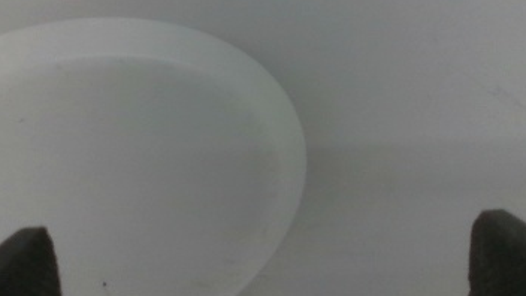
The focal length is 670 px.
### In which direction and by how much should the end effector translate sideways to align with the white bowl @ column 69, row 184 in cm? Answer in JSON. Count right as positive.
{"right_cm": -7.9}

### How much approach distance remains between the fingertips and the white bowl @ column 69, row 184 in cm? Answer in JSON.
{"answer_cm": 14.9}

